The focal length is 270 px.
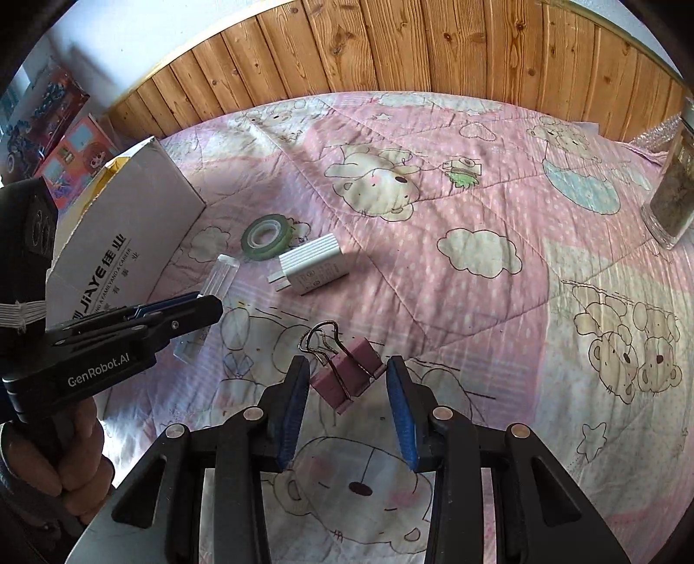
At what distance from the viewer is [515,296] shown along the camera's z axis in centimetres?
15.9

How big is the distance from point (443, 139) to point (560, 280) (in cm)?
20.0

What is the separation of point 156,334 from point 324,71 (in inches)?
18.78

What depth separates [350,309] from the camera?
0.183 meters

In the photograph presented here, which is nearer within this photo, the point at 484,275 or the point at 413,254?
the point at 484,275

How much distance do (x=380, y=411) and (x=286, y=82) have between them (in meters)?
0.540

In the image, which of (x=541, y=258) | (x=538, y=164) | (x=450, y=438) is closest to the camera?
(x=450, y=438)

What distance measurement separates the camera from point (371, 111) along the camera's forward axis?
31.8cm

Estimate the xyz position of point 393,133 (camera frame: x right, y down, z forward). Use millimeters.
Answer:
(56, -194, 278)

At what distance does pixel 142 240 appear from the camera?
8.56 inches

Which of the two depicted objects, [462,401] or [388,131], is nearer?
[462,401]

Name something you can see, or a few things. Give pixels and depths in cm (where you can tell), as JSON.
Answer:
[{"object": "wooden wall panel", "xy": [391, 48]}, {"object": "metal lid", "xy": [689, 114]}, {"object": "pink quilt", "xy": [434, 278], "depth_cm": 18.0}, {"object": "pink binder clip", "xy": [347, 380], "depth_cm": 12.3}, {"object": "white charger plug", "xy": [315, 269], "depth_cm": 18.1}, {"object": "green tape roll", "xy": [267, 237], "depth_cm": 23.0}]

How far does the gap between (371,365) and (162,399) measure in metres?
0.190

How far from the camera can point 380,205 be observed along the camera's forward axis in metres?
0.223

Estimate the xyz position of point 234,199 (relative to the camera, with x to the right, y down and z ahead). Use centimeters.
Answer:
(-13.1, -11.1, 28.0)

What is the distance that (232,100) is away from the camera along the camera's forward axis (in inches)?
16.94

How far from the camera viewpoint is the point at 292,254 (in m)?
0.182

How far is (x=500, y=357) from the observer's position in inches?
5.68
